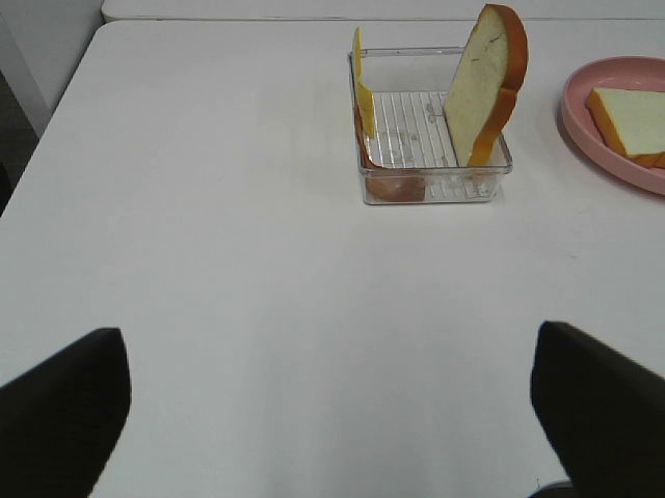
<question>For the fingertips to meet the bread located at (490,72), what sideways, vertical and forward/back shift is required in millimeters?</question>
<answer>Right by 144 mm, up by 39 mm, forward by 361 mm</answer>
